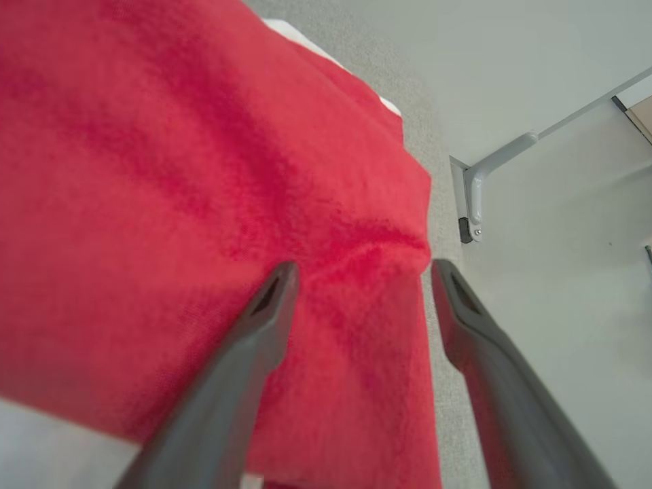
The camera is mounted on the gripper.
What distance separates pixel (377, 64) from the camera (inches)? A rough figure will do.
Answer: 9 inches
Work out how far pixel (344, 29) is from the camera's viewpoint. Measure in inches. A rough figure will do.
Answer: 9 inches
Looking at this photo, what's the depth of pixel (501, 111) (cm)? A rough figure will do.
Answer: 66 centimeters
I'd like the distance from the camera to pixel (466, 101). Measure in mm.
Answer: 649 millimeters
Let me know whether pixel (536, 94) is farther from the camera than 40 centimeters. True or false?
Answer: true
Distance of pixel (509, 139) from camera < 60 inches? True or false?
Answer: true
